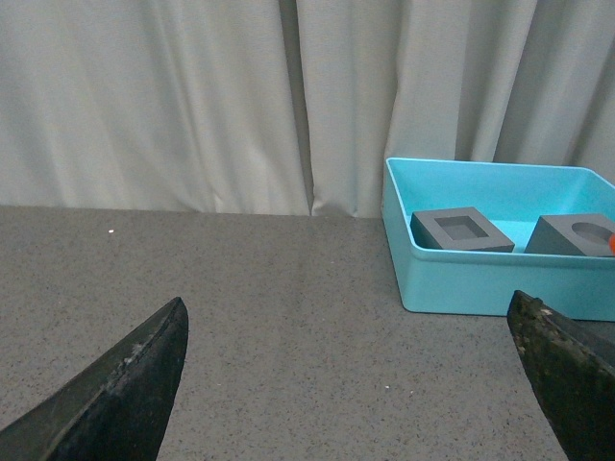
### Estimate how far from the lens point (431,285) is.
Around 43.5 cm.

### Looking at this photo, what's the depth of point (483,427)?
Around 34.8 cm.

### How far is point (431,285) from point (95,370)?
Around 40.8 cm.

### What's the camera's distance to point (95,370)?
Around 7.1 cm.

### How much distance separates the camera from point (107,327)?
Around 43.5 cm.

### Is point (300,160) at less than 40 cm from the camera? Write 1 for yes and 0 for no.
0

